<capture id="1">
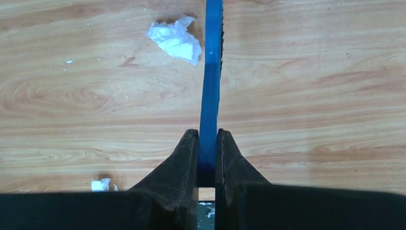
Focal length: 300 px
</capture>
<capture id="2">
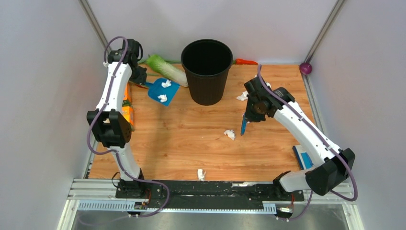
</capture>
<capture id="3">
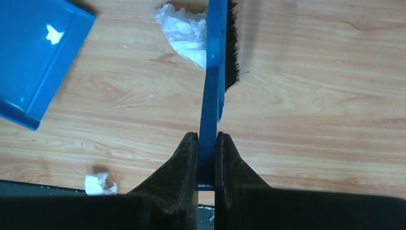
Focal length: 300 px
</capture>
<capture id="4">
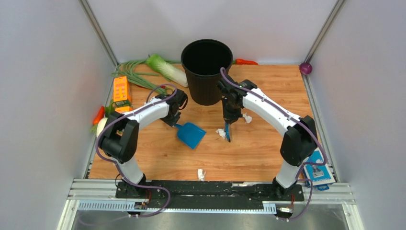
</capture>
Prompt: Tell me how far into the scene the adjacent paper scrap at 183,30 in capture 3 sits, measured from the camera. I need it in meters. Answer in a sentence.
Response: Its depth is about 0.228 metres.

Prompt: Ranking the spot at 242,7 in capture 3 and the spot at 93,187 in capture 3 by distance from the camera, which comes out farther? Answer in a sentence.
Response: It would be the spot at 93,187 in capture 3.

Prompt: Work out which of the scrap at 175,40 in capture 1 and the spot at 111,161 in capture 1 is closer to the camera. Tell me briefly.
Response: the scrap at 175,40 in capture 1

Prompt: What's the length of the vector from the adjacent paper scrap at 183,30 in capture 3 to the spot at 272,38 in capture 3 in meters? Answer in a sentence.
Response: The distance is about 0.073 metres.

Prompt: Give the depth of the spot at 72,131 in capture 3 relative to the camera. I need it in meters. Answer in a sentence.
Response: Its depth is about 0.325 metres.

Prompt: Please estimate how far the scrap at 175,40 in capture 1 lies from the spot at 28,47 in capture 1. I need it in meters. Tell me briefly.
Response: Somewhere around 0.188 metres.

